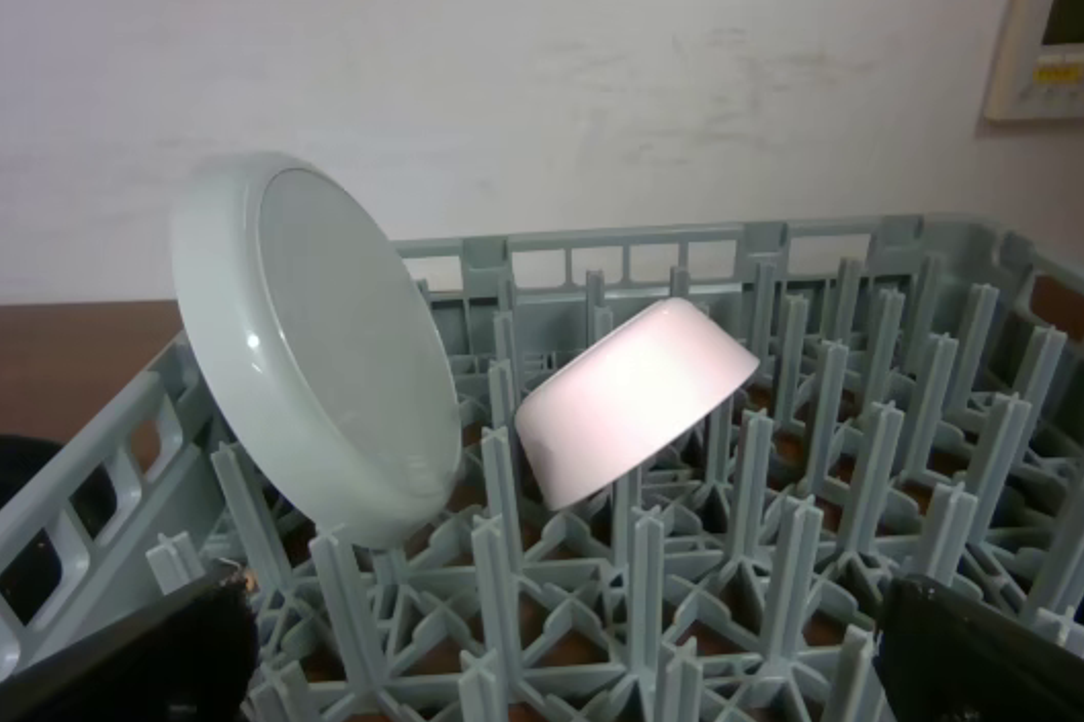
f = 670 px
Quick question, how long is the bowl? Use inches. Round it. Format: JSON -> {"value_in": 4}
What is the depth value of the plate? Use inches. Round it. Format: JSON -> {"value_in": 10}
